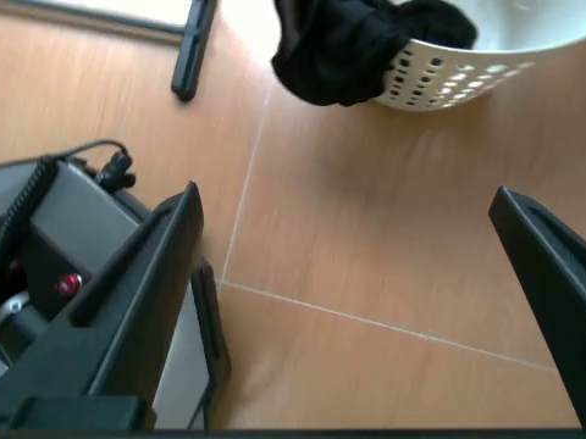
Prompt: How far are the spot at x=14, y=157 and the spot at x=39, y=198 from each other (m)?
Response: 0.377 metres.

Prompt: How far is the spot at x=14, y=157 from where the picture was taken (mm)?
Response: 797 millimetres.

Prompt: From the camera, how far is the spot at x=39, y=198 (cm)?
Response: 51.0 centimetres.

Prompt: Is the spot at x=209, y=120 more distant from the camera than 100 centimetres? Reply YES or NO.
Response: NO.

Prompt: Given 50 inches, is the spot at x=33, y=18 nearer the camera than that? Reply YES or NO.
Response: YES.

